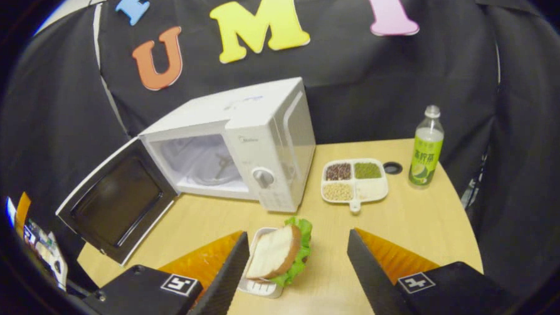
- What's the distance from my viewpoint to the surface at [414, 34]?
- 16 inches
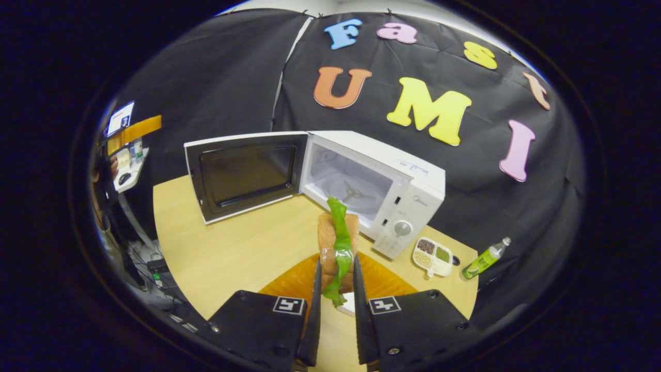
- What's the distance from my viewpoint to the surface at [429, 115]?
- 21 inches
